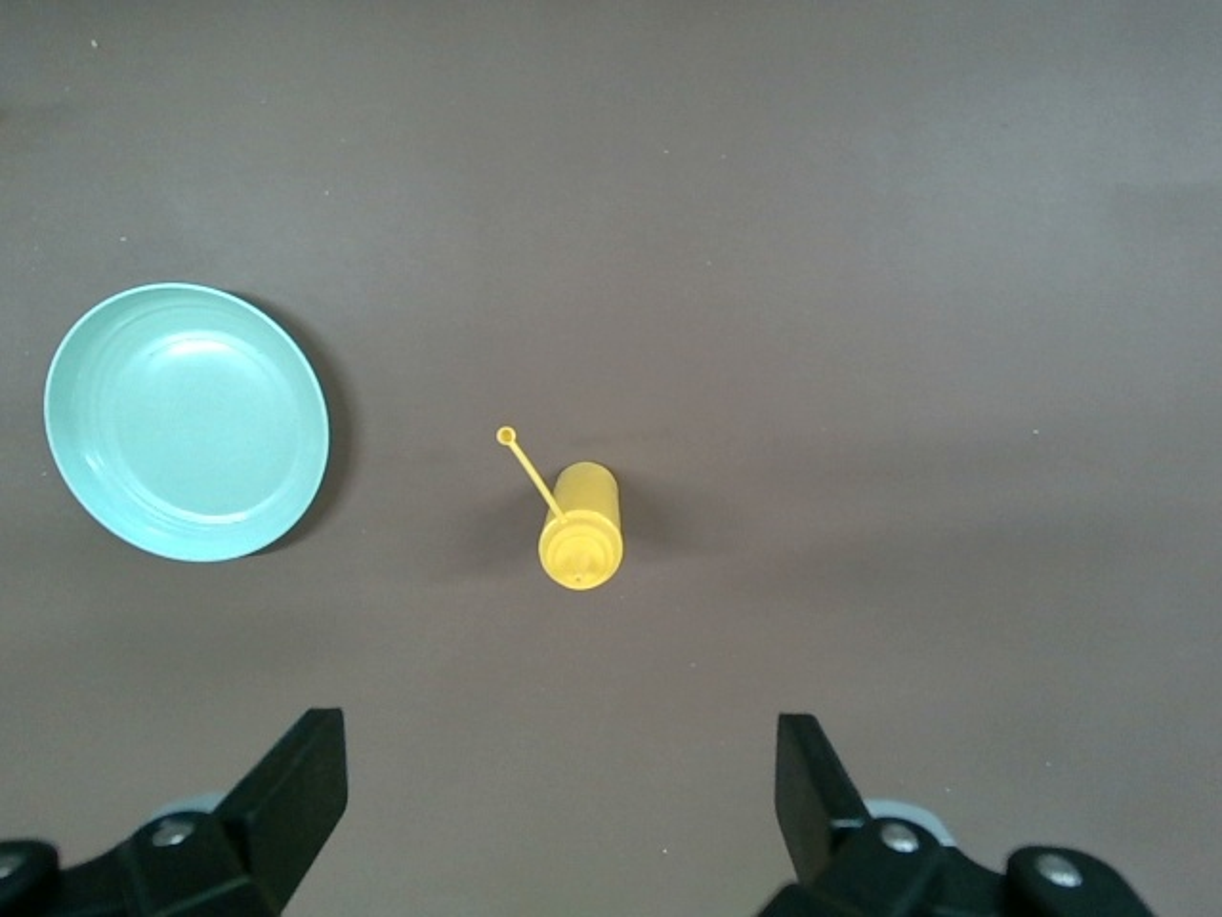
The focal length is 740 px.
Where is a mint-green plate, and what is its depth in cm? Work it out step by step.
Position in the image: (184, 409)
Edges: (83, 318), (290, 526)
Size in pixels = √((290 − 83)² + (526 − 318)²) = 293 px
Real size ≈ 19.8 cm
Distance from the camera = focal length × real size / size in pixels = 740 × 19.8 / 293 = 50.0 cm
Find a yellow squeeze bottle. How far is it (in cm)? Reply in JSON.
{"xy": [579, 539], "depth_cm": 41.2}
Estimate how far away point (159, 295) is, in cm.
50.2
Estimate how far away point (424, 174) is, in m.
0.511
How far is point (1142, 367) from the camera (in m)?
0.546
